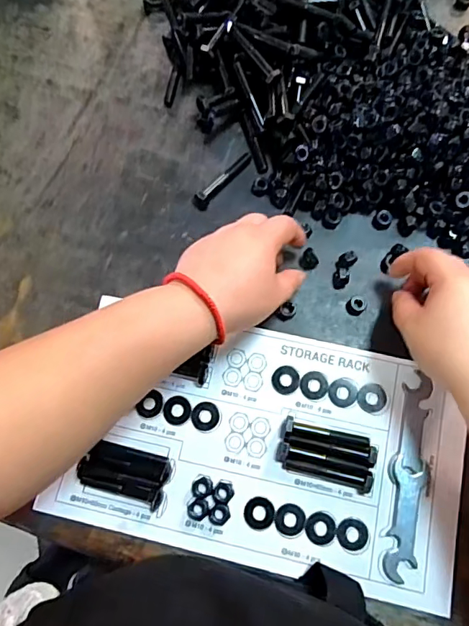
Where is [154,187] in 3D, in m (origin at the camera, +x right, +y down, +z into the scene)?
(-0.080, -0.125, 0.484)

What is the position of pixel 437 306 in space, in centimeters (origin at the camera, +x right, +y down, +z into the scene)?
(14.8, -0.5, 35.3)

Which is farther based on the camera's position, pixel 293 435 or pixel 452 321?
pixel 293 435

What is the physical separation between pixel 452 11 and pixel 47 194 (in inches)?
18.92

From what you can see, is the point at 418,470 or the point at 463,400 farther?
the point at 418,470

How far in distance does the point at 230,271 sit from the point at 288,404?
0.134 meters

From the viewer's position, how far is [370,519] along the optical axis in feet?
1.286

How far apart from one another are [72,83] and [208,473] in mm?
428

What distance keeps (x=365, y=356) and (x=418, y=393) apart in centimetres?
5.3

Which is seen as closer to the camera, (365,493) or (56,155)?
(365,493)

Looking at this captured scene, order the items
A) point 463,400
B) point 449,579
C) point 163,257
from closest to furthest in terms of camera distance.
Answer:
point 463,400, point 449,579, point 163,257

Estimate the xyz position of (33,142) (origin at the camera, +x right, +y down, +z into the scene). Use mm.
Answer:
(-209, -178, 506)

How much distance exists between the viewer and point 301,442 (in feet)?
1.315

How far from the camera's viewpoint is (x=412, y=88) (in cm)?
45.1

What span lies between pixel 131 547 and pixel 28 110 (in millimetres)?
447

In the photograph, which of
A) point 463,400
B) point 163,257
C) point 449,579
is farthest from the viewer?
point 163,257

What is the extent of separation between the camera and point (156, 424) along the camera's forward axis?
419 millimetres

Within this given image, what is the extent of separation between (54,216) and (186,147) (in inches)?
5.90

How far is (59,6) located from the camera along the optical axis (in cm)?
55.3

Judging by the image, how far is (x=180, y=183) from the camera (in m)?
0.486

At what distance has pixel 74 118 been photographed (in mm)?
514

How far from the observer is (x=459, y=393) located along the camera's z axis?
33.6 cm

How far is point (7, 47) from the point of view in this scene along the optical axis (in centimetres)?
53.8
